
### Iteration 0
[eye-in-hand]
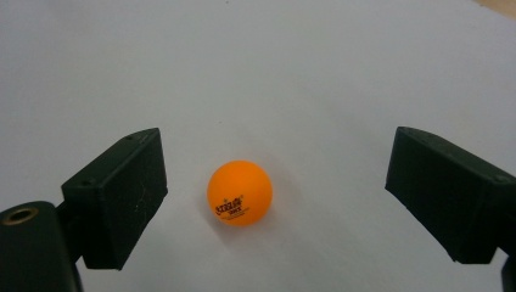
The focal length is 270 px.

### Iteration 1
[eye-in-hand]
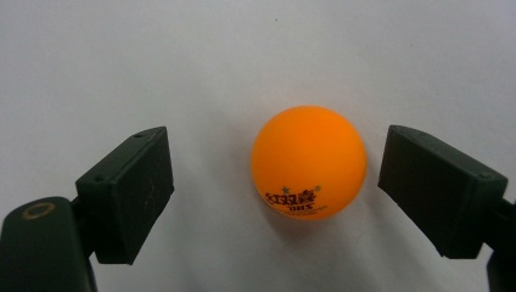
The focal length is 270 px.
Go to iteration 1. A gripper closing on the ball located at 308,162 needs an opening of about 3.8 cm.
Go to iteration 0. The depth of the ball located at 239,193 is 14.5 cm.
